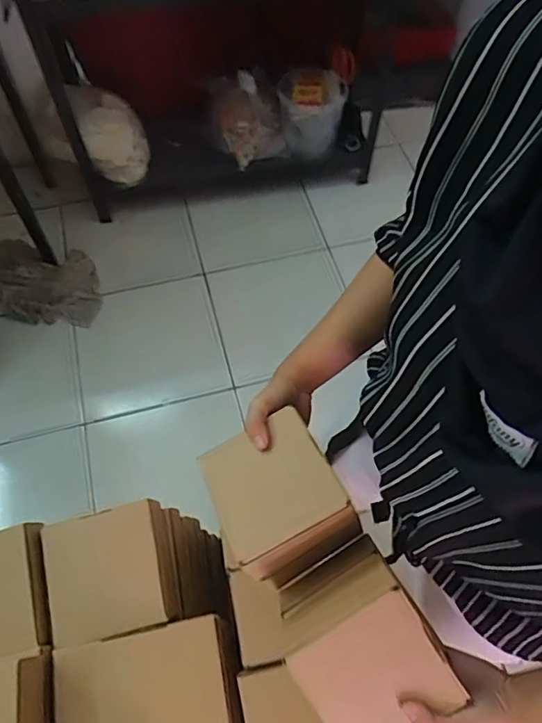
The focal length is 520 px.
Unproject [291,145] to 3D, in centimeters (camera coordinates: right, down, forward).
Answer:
(6.7, -70.3, 168.2)

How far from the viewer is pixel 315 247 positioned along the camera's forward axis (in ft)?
5.885

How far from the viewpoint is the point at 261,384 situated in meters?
1.519

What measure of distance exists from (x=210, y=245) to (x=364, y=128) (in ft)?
2.166

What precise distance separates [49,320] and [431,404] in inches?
58.29

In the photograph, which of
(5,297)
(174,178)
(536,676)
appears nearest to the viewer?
(536,676)

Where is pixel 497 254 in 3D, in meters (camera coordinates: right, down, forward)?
(0.103, -0.049, 0.235)

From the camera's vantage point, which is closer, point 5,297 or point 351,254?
point 5,297

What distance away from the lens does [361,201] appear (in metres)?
1.858

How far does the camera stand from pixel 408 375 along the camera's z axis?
0.324 meters

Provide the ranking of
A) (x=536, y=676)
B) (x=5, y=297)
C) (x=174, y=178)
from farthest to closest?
1. (x=174, y=178)
2. (x=5, y=297)
3. (x=536, y=676)

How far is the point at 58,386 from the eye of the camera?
5.139ft

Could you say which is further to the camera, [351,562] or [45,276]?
[45,276]

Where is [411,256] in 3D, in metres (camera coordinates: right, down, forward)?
(0.088, -0.066, 0.326)

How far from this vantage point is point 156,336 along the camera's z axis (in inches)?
65.84

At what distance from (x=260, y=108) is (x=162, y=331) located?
2.544ft

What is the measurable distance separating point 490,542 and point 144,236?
1.645 metres

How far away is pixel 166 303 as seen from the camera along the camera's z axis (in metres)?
1.685

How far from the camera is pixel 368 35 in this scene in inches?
63.78

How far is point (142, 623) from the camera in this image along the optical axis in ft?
2.255

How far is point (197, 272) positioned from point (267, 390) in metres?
1.299

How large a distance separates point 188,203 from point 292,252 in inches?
15.09

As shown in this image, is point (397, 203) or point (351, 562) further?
point (397, 203)
